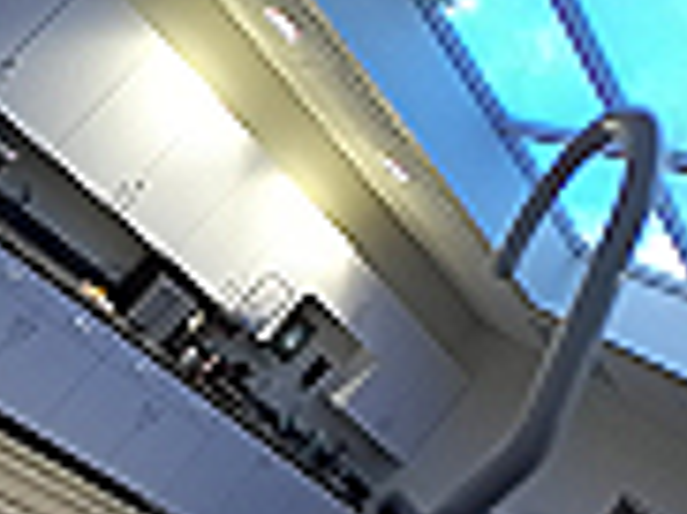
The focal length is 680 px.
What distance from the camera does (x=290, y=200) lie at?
186.89 inches

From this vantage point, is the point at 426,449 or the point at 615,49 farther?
the point at 426,449

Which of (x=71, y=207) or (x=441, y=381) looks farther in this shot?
(x=441, y=381)

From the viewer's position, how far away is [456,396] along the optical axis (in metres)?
6.169

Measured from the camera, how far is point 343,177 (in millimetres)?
5018

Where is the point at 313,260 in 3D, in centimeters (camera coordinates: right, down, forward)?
(-22.7, 2.6, 497.9)

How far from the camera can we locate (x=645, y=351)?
434.1cm

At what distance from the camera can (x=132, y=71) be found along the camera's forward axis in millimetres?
3927

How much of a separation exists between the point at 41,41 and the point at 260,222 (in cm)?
179.2

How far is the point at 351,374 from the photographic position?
18.008ft

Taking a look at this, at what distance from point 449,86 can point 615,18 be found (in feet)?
3.843

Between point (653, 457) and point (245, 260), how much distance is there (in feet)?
10.924

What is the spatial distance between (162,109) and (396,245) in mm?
2213

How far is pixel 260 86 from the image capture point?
447.2 cm

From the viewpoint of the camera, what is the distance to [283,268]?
485.6 cm

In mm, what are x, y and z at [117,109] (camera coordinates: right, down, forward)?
(-1352, -879, 3937)

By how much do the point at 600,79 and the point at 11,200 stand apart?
10.714 feet

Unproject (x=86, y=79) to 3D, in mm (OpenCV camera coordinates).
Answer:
(-1486, -1027, 3800)

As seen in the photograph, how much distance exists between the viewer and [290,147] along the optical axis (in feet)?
15.447

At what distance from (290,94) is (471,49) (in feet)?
4.221

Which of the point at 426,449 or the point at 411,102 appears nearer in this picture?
the point at 411,102
